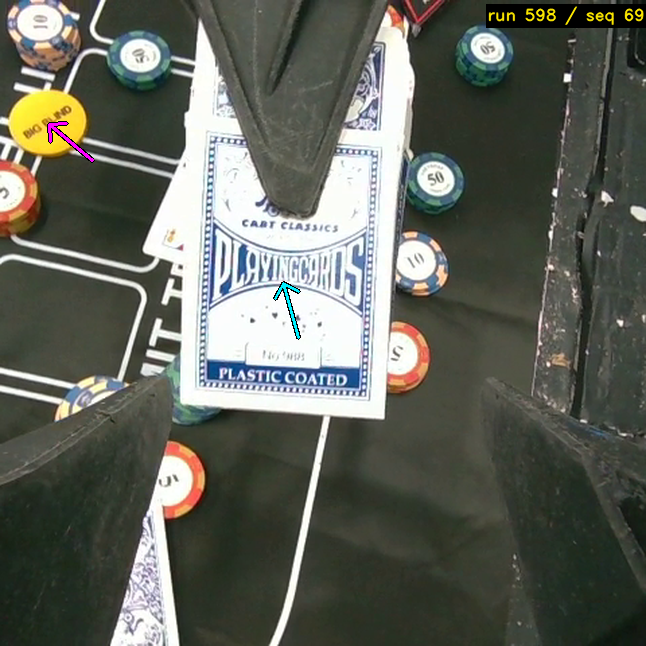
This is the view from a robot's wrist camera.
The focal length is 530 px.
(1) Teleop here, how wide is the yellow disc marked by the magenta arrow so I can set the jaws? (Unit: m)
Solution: 0.049
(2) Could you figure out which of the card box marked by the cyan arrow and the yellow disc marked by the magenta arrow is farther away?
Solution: yellow disc
